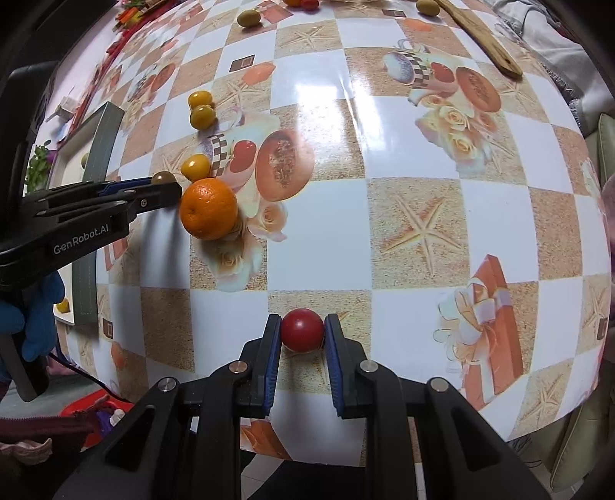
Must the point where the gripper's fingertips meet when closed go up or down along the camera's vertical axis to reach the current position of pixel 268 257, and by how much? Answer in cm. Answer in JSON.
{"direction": "up", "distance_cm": 4.0}

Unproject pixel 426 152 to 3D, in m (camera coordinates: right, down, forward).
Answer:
(0.079, -0.070, 0.123)

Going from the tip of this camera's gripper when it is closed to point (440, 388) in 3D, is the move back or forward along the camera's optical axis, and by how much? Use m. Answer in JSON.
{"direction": "back", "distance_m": 0.073}

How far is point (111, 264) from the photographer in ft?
0.623

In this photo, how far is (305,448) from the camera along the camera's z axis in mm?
129

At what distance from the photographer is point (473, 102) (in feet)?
0.367

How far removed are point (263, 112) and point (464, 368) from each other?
0.738ft

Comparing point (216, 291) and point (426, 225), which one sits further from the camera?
point (216, 291)

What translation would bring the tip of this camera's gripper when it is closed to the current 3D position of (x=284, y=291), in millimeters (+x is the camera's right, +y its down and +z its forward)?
(-11, -19, 13)

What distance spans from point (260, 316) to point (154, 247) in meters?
0.112

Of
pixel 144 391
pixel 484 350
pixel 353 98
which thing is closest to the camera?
pixel 484 350

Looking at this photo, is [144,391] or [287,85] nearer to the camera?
[287,85]

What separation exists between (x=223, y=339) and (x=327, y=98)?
0.186 meters

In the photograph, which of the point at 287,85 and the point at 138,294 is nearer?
the point at 287,85

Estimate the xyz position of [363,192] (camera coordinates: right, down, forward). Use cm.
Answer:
(3.7, -4.2, 13.3)

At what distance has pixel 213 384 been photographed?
0.204 feet

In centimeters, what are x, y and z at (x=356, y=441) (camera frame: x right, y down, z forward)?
(3.6, 11.9, 12.2)

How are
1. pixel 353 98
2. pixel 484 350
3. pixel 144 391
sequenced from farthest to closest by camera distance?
pixel 144 391 > pixel 353 98 > pixel 484 350

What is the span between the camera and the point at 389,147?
0.424ft

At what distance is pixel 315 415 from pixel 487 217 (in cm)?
16.8

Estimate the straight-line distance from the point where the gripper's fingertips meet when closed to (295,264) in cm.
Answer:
3.8

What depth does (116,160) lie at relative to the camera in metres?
0.200

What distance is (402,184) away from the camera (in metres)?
0.127

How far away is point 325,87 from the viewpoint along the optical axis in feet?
0.461

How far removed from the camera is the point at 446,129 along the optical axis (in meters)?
0.119

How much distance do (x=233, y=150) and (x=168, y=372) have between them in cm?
18.7

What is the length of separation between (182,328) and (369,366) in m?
0.147
